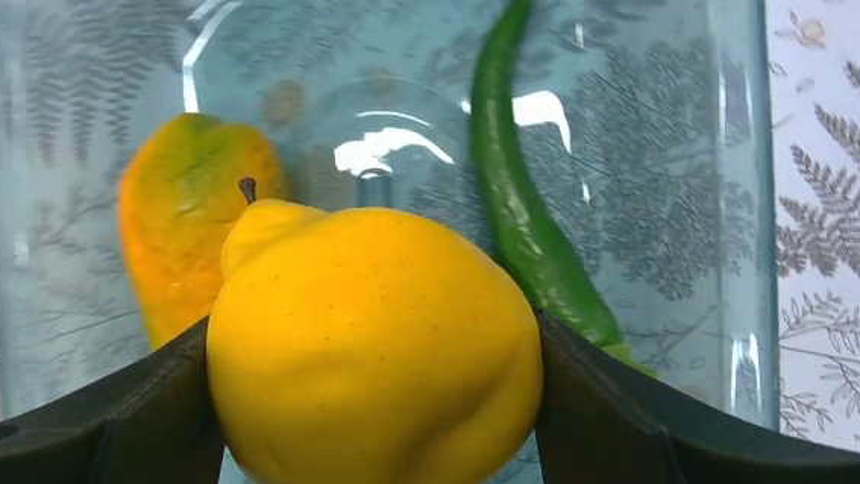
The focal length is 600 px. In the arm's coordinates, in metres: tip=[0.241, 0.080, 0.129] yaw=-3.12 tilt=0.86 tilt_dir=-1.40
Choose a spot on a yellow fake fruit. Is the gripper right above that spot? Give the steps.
Yellow fake fruit: at (375, 349)
Going straight down, the gripper lands at: (384, 326)
Offset right in the image ≈ 0.006 m
Offset up in the image ≈ 0.002 m
Image right, in the arm's axes = (cos(yaw), sin(yaw)) = (cos(-3.12), sin(-3.12)) = (-1.000, -0.022)
Image up, in the arm's axes = (-sin(yaw), cos(yaw)) = (0.022, -1.000)
Move = offset right × image right + offset up × image up = 0.006 × (-1.000, -0.022) + 0.002 × (0.022, -1.000) = (-0.006, -0.002) m
Goal = tip + move = (0.241, 0.080) + (-0.006, -0.002) = (0.235, 0.078) m
Distance to move = √((-0.006)² + (-0.002)²) = 0.006 m
Lined up (within 0.02 m)? 0.006 < 0.02, so yes
